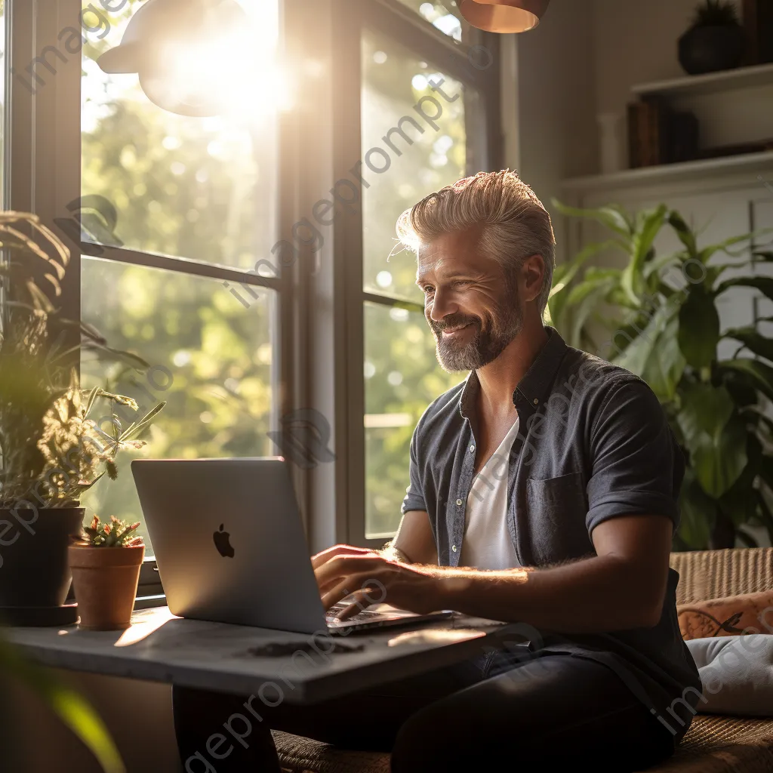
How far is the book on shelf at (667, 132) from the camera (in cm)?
365.6
